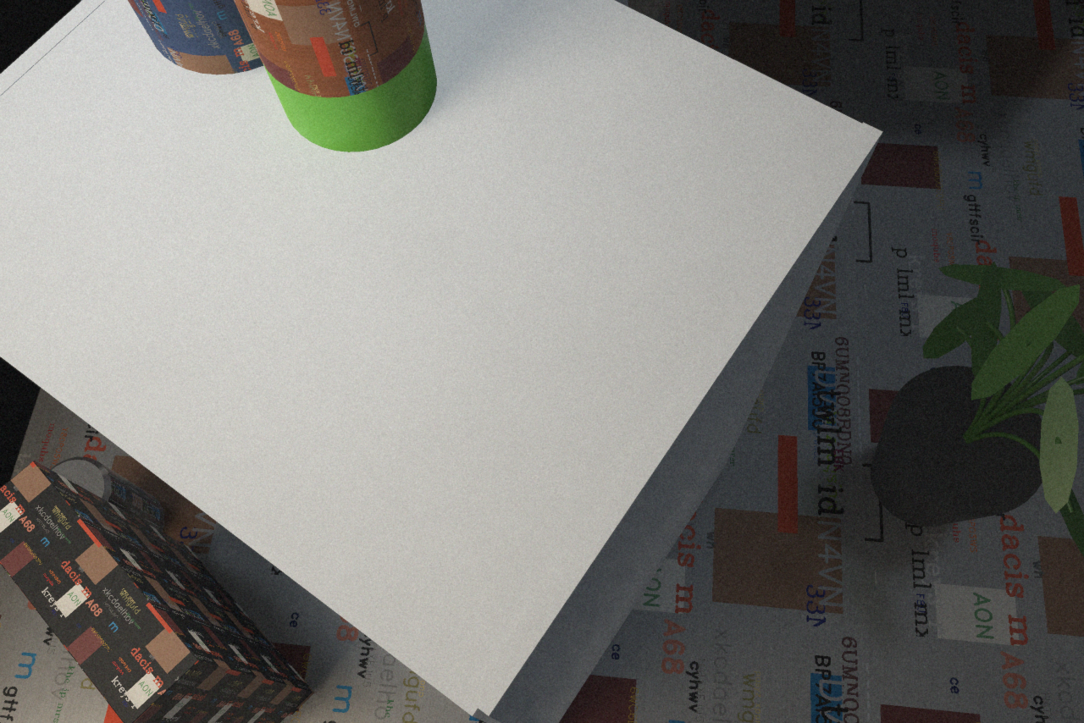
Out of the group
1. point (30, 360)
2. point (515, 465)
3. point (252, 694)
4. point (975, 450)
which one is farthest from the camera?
point (975, 450)

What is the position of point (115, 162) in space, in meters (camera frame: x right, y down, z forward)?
(-0.204, -0.095, 0.453)

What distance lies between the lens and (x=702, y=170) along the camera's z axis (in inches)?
17.25

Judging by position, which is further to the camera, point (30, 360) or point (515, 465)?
point (30, 360)

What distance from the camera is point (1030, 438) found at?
2.634 feet

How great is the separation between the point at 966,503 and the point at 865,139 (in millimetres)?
454

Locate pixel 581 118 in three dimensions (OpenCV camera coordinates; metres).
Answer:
(0.019, -0.116, 0.452)

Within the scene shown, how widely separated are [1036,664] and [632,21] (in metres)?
0.70

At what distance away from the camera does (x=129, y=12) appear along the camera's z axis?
19.29 inches

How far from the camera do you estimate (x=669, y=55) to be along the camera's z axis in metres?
0.47

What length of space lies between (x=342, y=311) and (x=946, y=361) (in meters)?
0.74

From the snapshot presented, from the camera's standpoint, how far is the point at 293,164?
0.45m

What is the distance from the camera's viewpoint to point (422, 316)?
414 mm

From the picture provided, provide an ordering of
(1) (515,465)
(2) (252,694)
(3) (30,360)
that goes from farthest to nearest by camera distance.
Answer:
(2) (252,694)
(3) (30,360)
(1) (515,465)

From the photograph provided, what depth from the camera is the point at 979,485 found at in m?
0.79

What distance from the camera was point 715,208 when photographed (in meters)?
0.43

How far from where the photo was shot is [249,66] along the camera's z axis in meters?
0.46

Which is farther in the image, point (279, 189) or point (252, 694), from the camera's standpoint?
point (252, 694)

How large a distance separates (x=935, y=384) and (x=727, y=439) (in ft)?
0.77

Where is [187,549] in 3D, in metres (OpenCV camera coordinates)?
(-0.337, 0.179, 0.903)

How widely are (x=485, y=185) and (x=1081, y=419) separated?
0.76 metres

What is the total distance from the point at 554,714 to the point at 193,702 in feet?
0.84

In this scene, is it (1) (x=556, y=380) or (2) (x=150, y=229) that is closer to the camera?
(1) (x=556, y=380)
